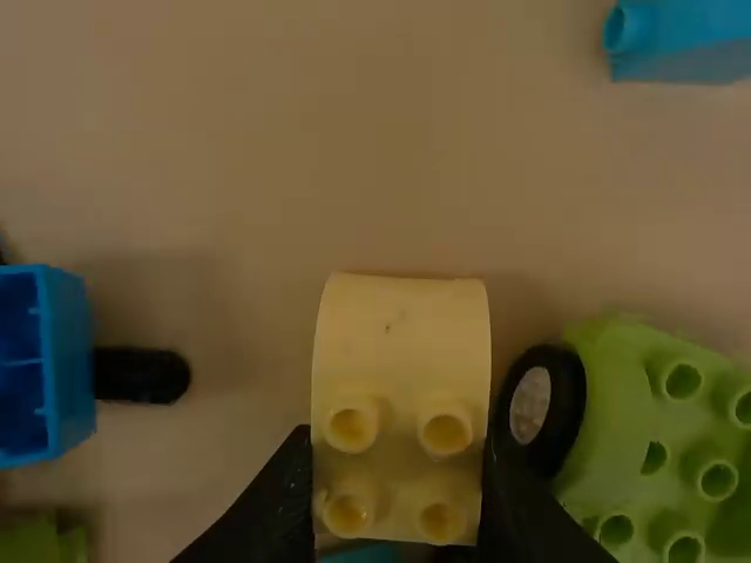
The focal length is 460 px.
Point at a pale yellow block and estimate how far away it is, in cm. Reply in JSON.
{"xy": [401, 334], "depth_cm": 8.3}
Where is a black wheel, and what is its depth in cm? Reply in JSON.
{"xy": [542, 411], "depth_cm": 8.9}
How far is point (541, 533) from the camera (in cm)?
5.6
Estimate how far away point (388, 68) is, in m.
0.100
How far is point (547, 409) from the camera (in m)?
0.089
